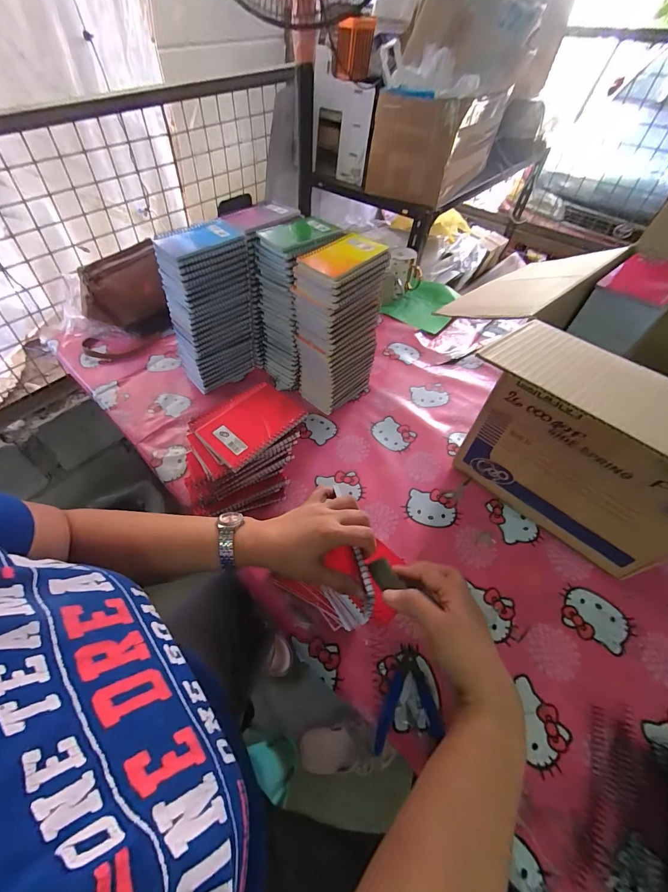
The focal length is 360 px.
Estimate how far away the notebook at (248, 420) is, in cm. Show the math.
Endpoints: (209, 454), (293, 393)
True span ≈ 14.2 cm
Span in pixels = √((293 − 209)² + (454 − 393)²) = 104 px
Depth = focal length × true span / span in pixels = 360 × 14.2 / 104 = 49.2 cm
